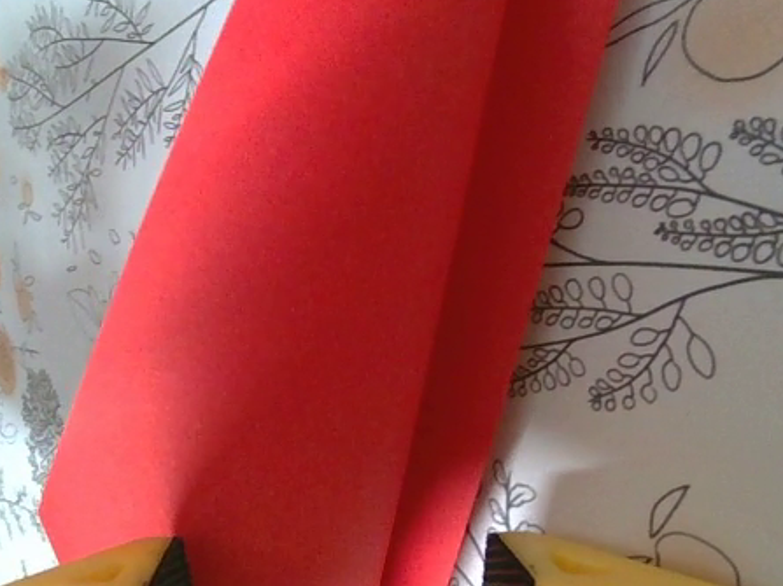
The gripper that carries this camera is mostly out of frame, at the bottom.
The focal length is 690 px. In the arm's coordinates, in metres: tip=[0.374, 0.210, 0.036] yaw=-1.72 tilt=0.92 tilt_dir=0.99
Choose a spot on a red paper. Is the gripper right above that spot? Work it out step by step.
Red paper: at (244, 415)
Spot straight below the gripper: (361, 556)
Gap right in the image ≈ -0.009 m
Gap up in the image ≈ 0.021 m
Image right, in the arm's axes = (cos(yaw), sin(yaw)) = (cos(-1.72), sin(-1.72)) = (-0.149, -0.989)
Image up, in the arm's axes = (-sin(yaw), cos(yaw)) = (0.989, -0.149)
Move = gap right · image right + gap up · image up = -0.009 · (-0.149, -0.989) + 0.021 · (0.989, -0.149) = (0.022, 0.006) m
Target = tip + move = (0.374, 0.210) + (0.022, 0.006) = (0.396, 0.216) m
Length of the move = √(0.022² + 0.006²) = 0.023 m
Lined up (within 0.02 m)? 0.023 ≥ 0.02, so no
